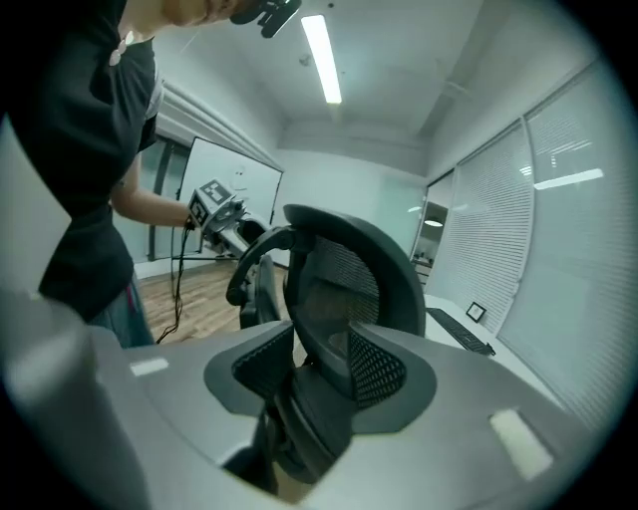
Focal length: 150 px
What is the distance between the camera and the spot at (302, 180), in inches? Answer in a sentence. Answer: The depth of the spot at (302, 180) is 109.0 in.
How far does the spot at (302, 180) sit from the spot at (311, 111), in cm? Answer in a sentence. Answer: The segment joining the spot at (311, 111) and the spot at (302, 180) has a length of 143.6 cm.
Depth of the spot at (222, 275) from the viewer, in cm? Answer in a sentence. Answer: In this image, the depth of the spot at (222, 275) is roughly 220.3 cm.
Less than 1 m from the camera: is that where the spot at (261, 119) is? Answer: No
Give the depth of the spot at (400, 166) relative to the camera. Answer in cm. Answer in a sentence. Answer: The spot at (400, 166) lies at roughly 223.8 cm from the camera.
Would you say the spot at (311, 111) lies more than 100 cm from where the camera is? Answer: Yes
